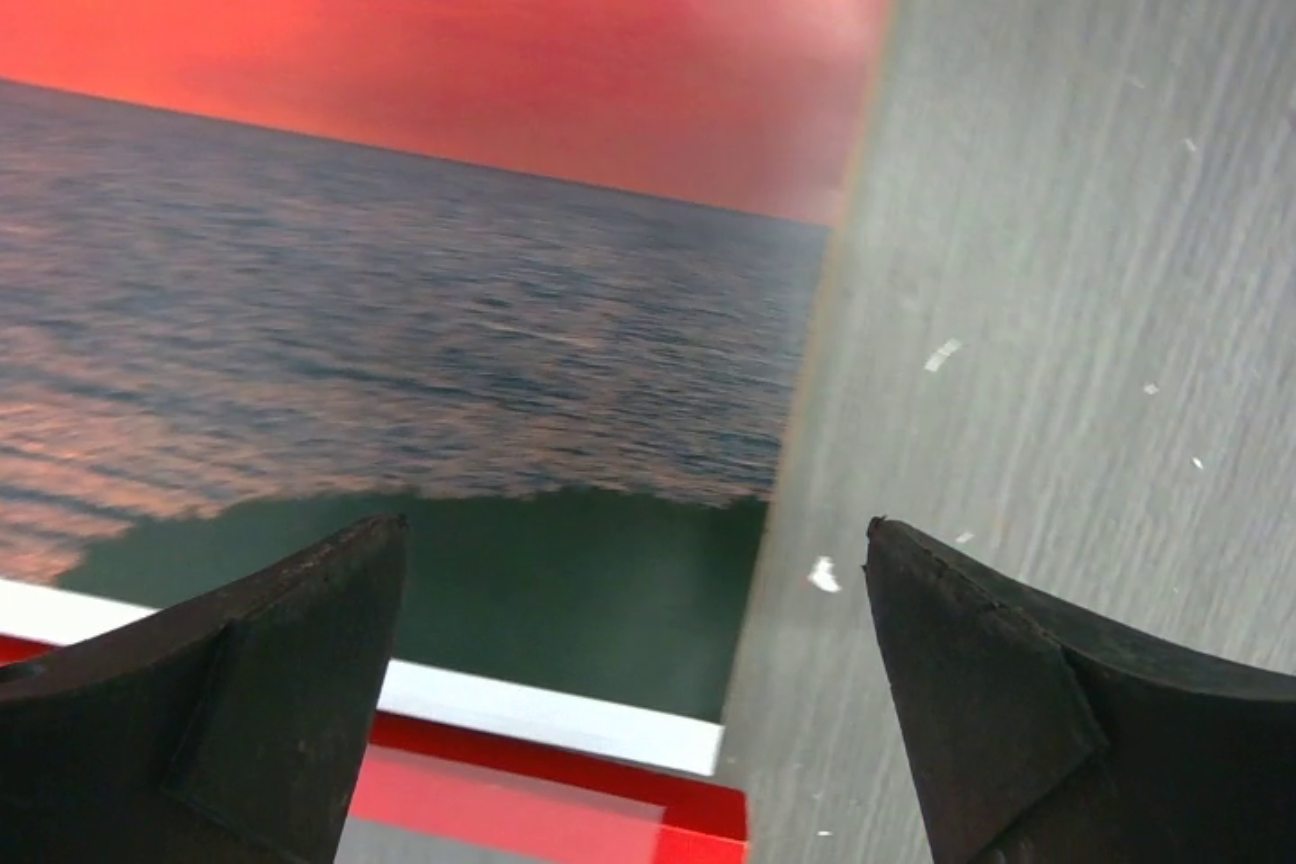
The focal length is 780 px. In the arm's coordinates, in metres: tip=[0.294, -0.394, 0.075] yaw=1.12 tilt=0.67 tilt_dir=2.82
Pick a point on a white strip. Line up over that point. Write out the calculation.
White strip: pixel (35, 612)
Where the gripper would land: (658, 466)
Offset right in the picture ≈ -0.178 m
Offset up in the picture ≈ -0.046 m
Picture right, in the arm's axes = (cos(yaw), sin(yaw)) = (cos(1.12), sin(1.12)) = (0.436, 0.900)
Picture up, in the arm's axes = (-sin(yaw), cos(yaw)) = (-0.900, 0.436)
Move = offset right × picture right + offset up × picture up = -0.178 × (0.436, 0.900) + (-0.046) × (-0.900, 0.436) = (-0.036, -0.180) m
Target = tip + move = (0.294, -0.394) + (-0.036, -0.180) = (0.258, -0.574) m
Distance to move = √((-0.036)² + (-0.180)²) = 0.184 m
Lined up before the move (within 0.02 m)? 0.184 ≥ 0.02, so no
